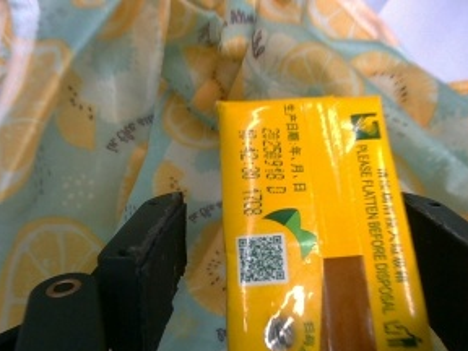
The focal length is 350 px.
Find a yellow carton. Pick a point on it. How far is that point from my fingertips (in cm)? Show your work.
Where the fingertips would meet: pixel (288, 218), depth ≈ 11.4 cm
Yellow carton: pixel (325, 244), depth ≈ 8.2 cm
Forward = object depth - fingertip depth = 8.2 - 11.4 = -3.2 cm
Right of the fingertips ≈ 0.6 cm
Down from the fingertips ≈ 0.4 cm
Straight-line distance = sqrt(forward^2 + right^2 + down^2) = sqrt((-3.2)^2 + 0.6^2 + 0.4^2) = 3.3 cm
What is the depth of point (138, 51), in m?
0.12
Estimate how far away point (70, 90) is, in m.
0.11
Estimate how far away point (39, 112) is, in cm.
8.7
